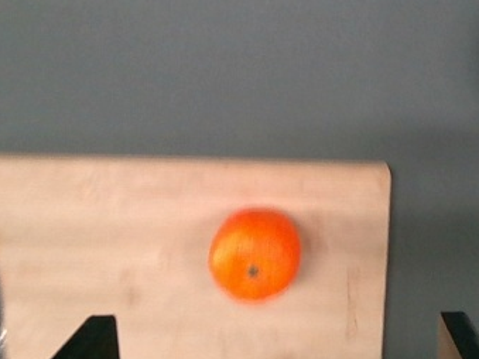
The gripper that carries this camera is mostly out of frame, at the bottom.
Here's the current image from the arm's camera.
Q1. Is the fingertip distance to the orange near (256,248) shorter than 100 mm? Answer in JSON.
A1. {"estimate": false}

